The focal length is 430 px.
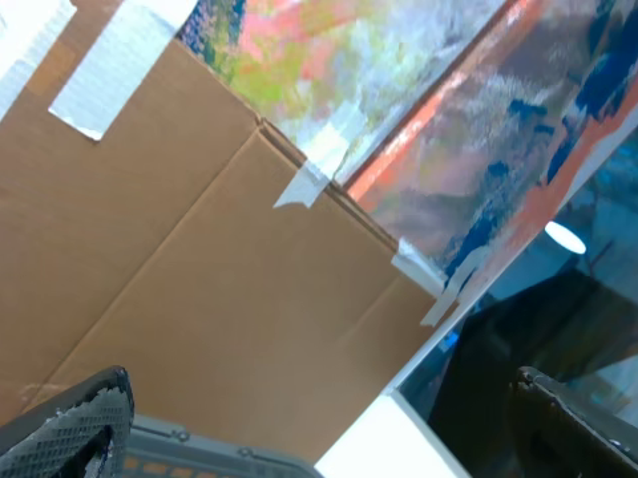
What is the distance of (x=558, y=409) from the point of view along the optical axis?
0.08 meters

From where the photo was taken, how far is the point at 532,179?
79.2cm

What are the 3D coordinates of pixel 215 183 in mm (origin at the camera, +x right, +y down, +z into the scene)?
(-118, -63, 492)

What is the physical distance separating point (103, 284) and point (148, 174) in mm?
140

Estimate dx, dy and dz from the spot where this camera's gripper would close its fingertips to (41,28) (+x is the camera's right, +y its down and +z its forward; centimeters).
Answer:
(-22.6, -20.7, 25.5)

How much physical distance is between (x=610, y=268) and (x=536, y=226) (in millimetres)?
3080

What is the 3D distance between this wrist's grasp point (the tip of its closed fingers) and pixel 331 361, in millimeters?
693

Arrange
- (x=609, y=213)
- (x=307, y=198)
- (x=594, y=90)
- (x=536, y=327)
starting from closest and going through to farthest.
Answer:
(x=307, y=198), (x=594, y=90), (x=536, y=327), (x=609, y=213)

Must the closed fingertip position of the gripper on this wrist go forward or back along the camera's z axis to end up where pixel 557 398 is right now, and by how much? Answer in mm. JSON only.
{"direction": "back", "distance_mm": 17}

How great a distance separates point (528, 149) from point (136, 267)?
2.132 feet

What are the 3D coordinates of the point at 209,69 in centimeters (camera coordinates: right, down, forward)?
(-11.0, -16.9, 42.8)

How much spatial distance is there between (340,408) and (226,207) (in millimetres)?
527

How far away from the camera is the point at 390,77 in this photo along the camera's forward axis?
543mm

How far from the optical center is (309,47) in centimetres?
47.3

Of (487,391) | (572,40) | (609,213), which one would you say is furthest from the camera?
(609,213)

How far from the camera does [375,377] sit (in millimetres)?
863

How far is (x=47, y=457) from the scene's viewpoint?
6.8 cm

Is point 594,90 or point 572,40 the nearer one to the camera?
point 572,40

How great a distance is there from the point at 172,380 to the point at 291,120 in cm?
39.3

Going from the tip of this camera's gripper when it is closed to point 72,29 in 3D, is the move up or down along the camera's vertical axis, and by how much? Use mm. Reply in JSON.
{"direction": "up", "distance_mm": 209}

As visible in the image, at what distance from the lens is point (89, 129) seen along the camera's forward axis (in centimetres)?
40.0

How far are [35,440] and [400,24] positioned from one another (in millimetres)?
551

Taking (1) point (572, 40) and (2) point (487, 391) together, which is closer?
(1) point (572, 40)

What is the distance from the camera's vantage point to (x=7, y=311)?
444 millimetres

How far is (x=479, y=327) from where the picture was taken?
3.188ft

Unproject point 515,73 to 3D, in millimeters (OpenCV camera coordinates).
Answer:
(292, -247, 642)
